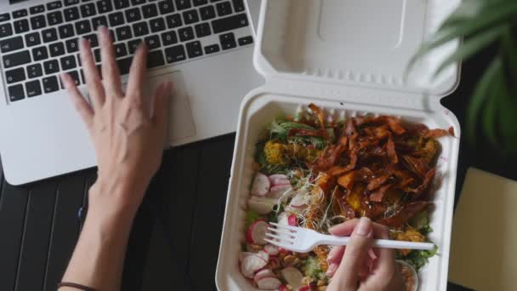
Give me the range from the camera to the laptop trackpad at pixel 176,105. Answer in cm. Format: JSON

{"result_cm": 66.9}

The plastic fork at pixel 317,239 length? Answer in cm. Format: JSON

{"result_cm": 15.6}

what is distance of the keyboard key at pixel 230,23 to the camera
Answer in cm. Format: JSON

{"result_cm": 66.7}

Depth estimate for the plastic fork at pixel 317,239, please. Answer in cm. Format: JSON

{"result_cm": 60.7}

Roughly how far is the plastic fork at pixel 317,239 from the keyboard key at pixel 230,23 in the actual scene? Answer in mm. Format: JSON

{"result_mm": 234}

